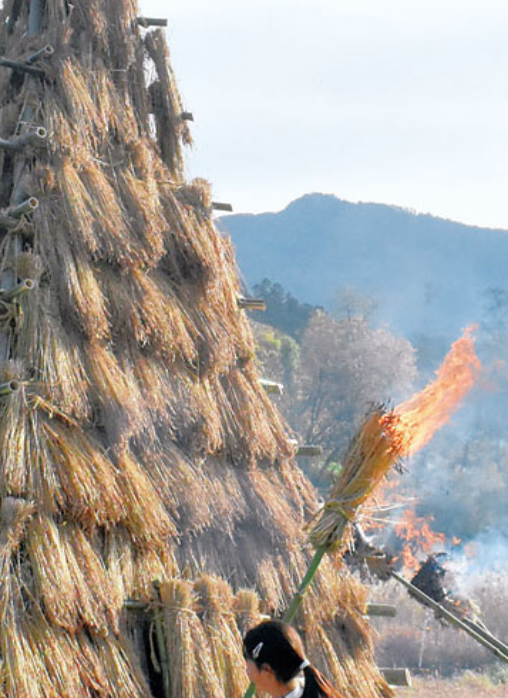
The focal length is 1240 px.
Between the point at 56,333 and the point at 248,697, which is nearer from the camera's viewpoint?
the point at 248,697

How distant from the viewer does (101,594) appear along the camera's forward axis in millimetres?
6942

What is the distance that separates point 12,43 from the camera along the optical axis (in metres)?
8.83

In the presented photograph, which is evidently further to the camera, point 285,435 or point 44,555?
point 285,435

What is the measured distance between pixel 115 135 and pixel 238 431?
2239 mm

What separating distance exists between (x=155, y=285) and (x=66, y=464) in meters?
1.80

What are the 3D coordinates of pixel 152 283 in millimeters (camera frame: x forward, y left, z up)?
(8224, 673, 434)

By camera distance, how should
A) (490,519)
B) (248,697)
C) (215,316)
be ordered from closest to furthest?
(248,697) → (215,316) → (490,519)

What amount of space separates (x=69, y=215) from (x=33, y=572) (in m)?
2.32

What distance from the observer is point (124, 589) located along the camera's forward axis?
7180mm

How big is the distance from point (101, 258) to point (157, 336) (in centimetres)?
62

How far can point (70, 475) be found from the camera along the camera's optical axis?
6.91 m

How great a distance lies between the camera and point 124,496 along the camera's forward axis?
23.8 ft

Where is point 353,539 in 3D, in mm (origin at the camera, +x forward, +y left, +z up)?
(9414, -746, -1439)

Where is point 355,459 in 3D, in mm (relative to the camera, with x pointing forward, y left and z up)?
(6402, -514, -569)

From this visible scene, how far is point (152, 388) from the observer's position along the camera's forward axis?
7905mm

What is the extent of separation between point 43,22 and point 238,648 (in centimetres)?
455

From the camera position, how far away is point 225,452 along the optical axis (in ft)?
27.8

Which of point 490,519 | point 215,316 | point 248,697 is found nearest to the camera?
point 248,697

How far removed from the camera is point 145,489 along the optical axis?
7383 millimetres

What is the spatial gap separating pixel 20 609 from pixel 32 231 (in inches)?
93.7

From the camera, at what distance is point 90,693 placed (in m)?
6.74

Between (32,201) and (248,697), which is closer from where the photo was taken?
(248,697)
